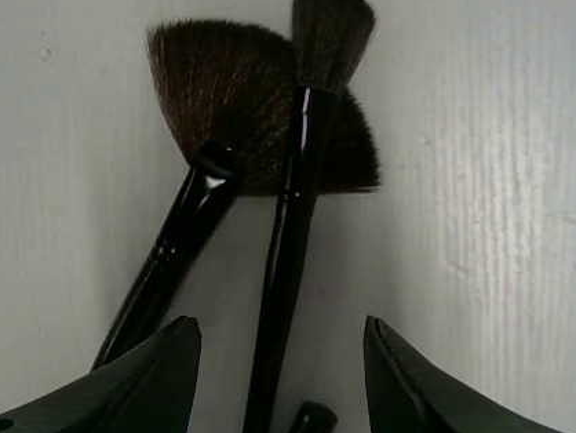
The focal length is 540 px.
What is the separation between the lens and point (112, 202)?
19.0cm

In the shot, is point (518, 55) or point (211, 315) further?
point (211, 315)

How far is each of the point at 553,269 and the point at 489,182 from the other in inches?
1.33

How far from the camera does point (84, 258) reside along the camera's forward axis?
0.19m

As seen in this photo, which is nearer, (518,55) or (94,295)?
(518,55)

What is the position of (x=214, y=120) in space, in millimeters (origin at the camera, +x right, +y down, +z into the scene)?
(-23, -30, 174)

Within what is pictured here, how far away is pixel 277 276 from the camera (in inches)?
6.84

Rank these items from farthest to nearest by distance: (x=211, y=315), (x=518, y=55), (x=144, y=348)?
(x=211, y=315)
(x=518, y=55)
(x=144, y=348)

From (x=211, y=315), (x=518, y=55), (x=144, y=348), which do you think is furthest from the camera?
(x=211, y=315)

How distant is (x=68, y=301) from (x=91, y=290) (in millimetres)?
10

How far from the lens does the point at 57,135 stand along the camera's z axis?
193 millimetres

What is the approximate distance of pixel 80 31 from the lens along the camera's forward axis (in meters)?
0.19

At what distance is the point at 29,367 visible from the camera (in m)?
0.20

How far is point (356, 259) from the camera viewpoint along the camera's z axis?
0.18 meters

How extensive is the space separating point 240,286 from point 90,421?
10.8cm

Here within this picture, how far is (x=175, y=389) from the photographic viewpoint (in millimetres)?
122

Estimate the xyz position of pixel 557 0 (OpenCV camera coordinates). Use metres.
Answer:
(0.080, -0.064, 0.163)

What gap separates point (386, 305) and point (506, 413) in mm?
93

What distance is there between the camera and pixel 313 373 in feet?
0.59

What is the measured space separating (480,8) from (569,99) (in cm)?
3.8

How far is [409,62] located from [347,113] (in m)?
0.03

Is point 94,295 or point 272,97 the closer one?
point 272,97

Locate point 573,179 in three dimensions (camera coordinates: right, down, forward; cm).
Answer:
(8.8, -1.1, 16.4)
